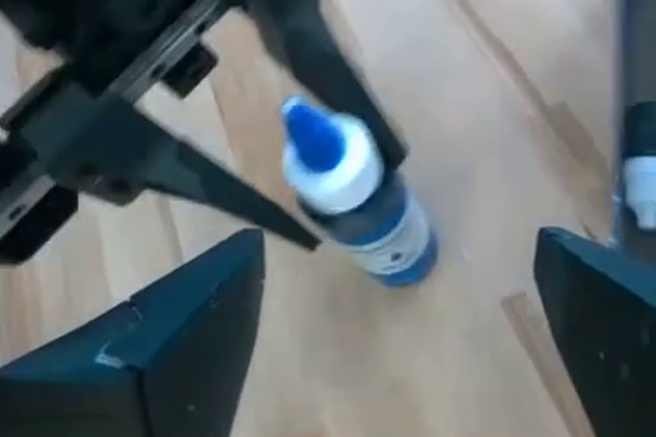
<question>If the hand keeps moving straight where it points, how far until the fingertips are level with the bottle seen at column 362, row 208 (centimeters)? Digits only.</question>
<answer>6.6</answer>
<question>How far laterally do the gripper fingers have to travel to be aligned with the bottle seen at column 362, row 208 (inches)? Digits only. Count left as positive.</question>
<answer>+0.4</answer>
